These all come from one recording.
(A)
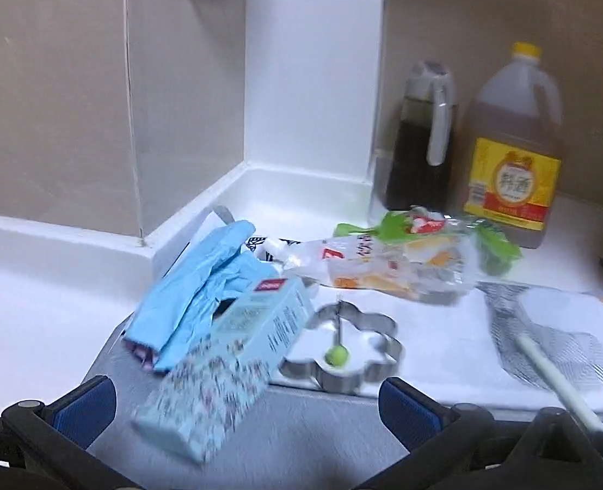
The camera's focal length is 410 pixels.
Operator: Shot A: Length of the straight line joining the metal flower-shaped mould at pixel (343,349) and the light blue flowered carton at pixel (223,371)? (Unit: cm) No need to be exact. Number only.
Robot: 10
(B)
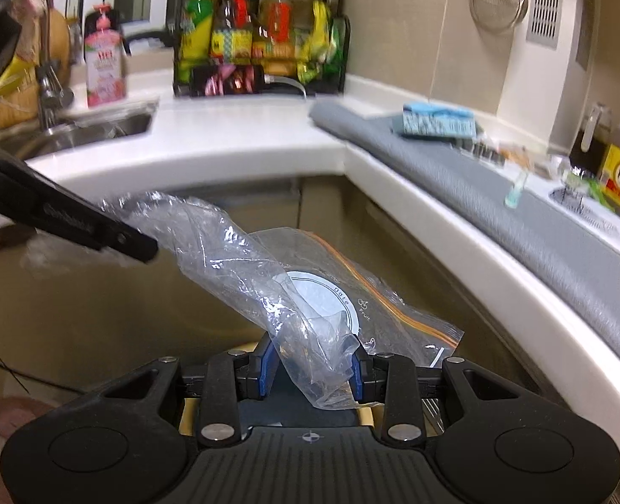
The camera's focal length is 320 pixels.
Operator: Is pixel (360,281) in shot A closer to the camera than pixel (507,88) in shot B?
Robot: yes
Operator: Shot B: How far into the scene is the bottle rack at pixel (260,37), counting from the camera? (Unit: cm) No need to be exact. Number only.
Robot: 62
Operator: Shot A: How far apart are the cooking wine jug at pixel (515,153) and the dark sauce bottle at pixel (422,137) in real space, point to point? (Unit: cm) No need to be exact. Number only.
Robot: 12
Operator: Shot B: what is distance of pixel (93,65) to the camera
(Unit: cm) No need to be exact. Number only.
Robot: 53
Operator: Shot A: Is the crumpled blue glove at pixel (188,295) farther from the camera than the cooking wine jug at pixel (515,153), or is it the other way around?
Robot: cooking wine jug
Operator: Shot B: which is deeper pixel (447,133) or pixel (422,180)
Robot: pixel (447,133)
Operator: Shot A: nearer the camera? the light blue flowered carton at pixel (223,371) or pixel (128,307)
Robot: light blue flowered carton at pixel (223,371)
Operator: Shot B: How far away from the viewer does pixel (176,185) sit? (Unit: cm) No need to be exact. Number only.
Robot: 30
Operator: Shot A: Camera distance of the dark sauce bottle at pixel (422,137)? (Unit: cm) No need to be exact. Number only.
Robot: 50
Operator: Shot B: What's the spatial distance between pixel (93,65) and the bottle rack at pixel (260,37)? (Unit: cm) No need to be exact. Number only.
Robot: 41
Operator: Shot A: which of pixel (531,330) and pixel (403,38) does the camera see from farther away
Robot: pixel (403,38)
